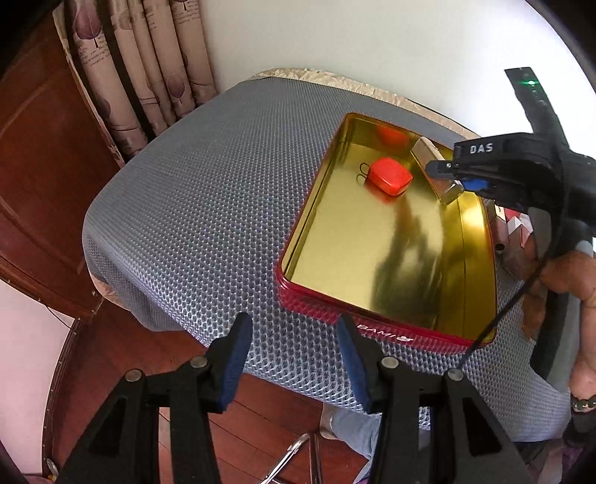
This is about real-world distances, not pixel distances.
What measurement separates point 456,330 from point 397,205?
147 millimetres

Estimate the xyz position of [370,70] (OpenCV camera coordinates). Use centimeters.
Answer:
(17.8, -44.2, 38.9)

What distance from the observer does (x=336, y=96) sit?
36.6 centimetres

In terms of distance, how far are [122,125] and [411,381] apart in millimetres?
747

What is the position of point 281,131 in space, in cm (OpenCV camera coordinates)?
(-2.0, -18.3, 30.0)

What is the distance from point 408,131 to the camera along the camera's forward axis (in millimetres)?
228

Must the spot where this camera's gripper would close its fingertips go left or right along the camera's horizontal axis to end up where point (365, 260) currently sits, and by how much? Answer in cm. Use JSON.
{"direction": "right", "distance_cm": 6.5}

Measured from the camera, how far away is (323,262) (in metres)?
0.204

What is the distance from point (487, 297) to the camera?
14.4cm

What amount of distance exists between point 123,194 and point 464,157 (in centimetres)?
39.4

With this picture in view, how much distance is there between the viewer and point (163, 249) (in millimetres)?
213

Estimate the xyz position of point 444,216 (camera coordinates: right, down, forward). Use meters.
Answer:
(0.177, -0.047, 0.228)

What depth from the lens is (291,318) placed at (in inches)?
7.21

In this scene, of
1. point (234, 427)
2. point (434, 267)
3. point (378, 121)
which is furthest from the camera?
point (234, 427)

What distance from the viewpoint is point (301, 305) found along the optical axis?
0.162m

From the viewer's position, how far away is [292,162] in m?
0.266

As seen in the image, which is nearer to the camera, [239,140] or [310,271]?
[310,271]

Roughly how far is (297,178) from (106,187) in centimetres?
30.8

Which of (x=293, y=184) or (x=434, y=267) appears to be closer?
(x=434, y=267)

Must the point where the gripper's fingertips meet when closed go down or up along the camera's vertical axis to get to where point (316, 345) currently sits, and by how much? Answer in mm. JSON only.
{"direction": "down", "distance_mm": 36}

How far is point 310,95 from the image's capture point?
367 millimetres

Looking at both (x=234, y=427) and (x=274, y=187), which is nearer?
(x=274, y=187)

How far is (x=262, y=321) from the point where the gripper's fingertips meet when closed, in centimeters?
6.1

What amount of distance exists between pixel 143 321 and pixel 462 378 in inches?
20.70

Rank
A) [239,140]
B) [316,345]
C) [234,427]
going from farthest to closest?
[234,427]
[239,140]
[316,345]

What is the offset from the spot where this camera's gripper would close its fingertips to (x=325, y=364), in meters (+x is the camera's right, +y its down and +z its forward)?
(0.024, 0.051, 0.036)

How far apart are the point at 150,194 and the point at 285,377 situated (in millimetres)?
267
